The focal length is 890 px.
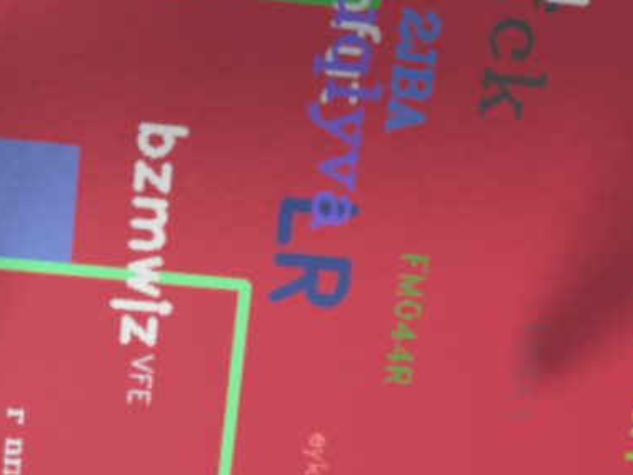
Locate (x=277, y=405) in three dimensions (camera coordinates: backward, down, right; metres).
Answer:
(-0.130, 0.024, -0.006)

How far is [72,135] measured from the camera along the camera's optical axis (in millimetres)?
117

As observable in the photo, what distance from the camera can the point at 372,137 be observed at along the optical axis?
12.3 cm

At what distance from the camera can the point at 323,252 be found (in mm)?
126

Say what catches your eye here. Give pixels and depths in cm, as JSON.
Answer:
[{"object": "book", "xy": [199, 254], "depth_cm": 12.4}]

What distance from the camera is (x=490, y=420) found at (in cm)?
13.5

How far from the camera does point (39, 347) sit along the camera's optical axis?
0.123 metres

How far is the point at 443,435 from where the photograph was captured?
0.135m

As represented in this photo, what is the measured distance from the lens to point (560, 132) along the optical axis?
12.7 centimetres

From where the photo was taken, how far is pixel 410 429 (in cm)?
13.4
